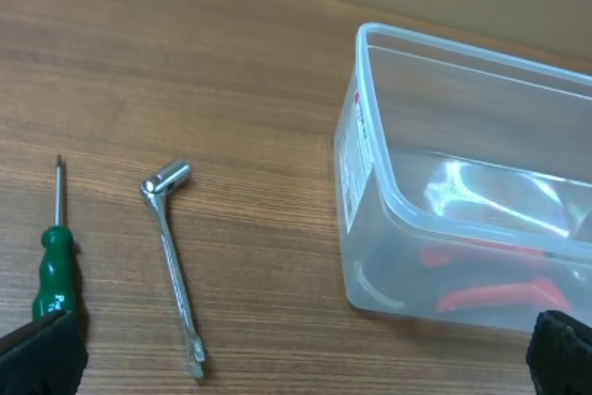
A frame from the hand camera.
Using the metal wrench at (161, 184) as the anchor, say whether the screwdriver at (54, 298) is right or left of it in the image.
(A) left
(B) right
A

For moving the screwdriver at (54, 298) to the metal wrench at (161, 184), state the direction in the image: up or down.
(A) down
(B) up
B

